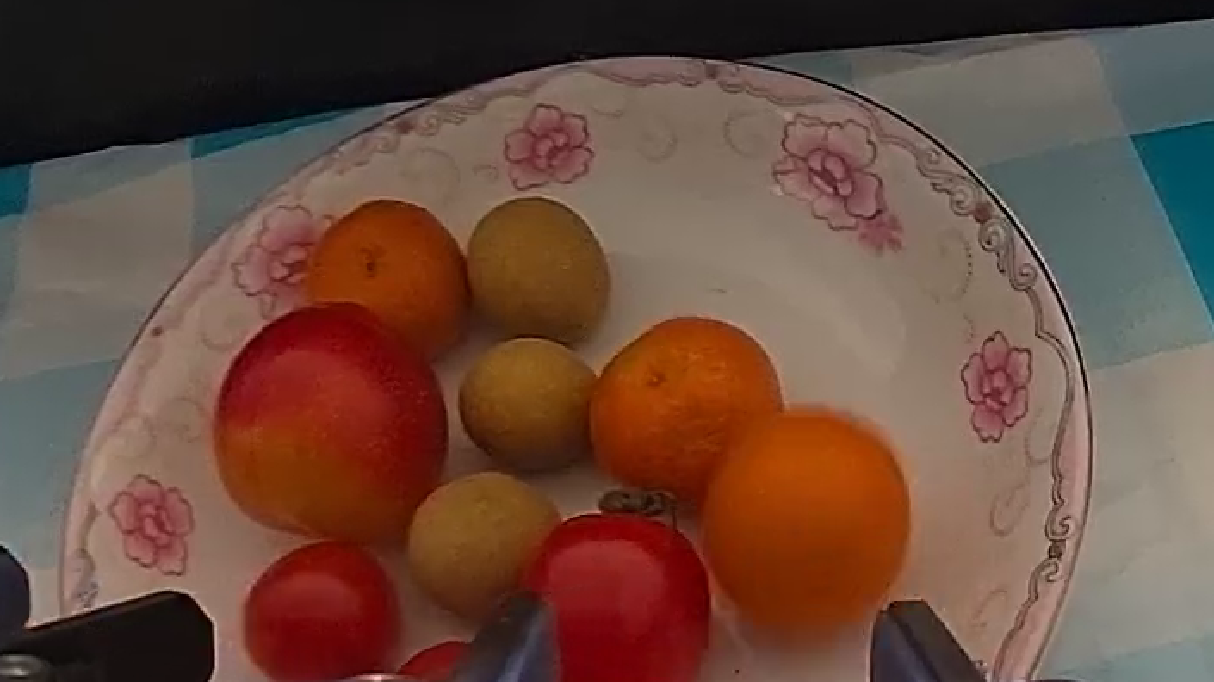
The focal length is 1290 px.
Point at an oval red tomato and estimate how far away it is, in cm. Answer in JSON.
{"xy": [625, 582], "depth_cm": 19.1}
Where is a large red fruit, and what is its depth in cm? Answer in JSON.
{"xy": [329, 436], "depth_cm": 20.7}
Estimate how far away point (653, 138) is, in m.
0.263
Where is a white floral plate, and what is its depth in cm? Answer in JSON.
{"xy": [768, 202], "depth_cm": 25.4}
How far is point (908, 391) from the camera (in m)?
0.226
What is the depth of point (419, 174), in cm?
26.6
